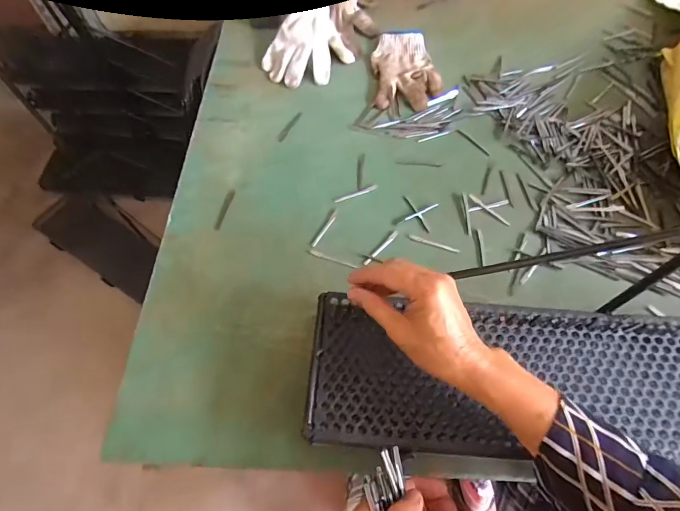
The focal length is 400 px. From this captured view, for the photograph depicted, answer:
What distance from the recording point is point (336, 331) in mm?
416

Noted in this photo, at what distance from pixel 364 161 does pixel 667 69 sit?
0.531 metres

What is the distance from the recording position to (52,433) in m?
0.938

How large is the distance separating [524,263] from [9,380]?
145.0 cm

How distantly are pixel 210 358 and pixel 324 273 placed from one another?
0.166 meters

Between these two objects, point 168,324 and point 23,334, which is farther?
point 23,334

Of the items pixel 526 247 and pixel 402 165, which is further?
pixel 402 165

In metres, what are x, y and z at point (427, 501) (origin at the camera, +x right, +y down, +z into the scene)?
(0.073, 0.206, 0.335)

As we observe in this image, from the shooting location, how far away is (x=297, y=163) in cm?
60.2

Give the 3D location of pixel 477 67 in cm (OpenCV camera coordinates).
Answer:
(24.2, -32.9, 70.4)

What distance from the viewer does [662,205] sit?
564mm

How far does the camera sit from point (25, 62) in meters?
1.142

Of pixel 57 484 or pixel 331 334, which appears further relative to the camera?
pixel 57 484

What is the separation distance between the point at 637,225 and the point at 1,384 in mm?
1597

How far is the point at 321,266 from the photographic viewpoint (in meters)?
0.511

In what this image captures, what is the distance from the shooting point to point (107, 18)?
1.153 m

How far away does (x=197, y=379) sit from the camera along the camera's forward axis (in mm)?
443

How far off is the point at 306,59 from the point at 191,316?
467mm

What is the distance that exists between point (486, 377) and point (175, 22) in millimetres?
1336

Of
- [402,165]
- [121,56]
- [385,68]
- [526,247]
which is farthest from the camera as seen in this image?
[121,56]

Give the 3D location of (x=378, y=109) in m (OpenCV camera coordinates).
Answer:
(0.062, -0.239, 0.656)

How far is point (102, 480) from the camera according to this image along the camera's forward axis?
92.7cm

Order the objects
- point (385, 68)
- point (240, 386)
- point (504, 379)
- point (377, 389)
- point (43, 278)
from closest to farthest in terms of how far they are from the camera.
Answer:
1. point (504, 379)
2. point (377, 389)
3. point (240, 386)
4. point (385, 68)
5. point (43, 278)
